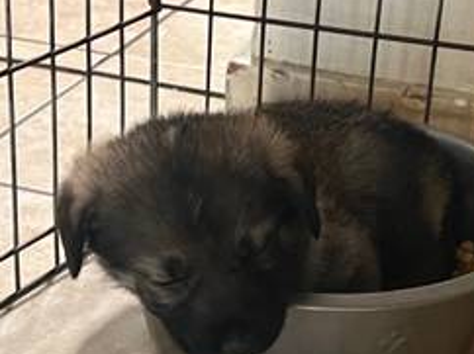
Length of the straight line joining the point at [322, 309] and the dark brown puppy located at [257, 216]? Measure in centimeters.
7.0 cm

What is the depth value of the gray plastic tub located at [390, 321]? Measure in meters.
1.129 m

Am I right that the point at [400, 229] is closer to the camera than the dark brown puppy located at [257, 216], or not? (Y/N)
N

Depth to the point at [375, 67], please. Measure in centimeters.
143.9 cm

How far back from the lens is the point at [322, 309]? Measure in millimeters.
1116 mm

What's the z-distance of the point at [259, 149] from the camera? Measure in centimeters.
114.6 cm

